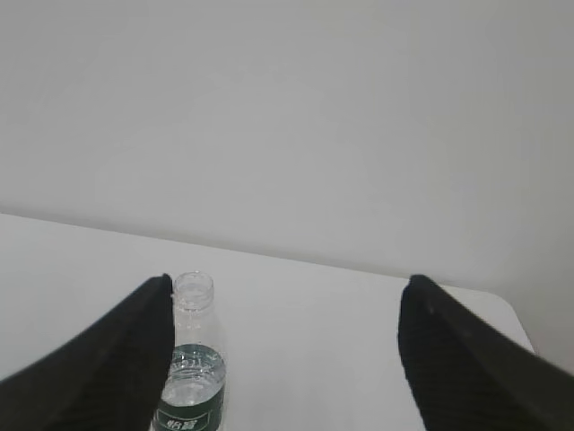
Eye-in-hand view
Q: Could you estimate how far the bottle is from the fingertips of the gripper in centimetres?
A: Approximately 27 centimeters
